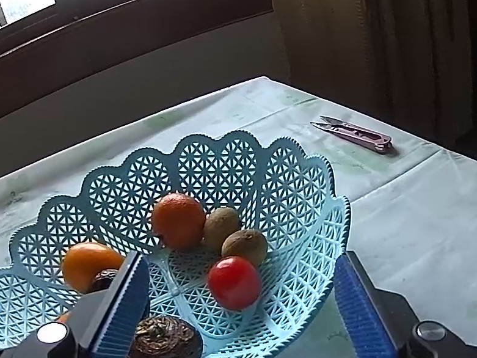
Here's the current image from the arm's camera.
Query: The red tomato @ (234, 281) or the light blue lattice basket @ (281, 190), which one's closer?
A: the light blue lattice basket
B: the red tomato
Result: B
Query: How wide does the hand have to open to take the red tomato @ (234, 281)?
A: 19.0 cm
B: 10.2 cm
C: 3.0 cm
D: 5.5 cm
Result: C
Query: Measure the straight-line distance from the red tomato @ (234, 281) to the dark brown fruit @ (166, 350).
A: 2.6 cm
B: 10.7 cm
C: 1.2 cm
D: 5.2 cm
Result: D
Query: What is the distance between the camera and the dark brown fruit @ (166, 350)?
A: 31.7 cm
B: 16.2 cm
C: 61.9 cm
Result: B
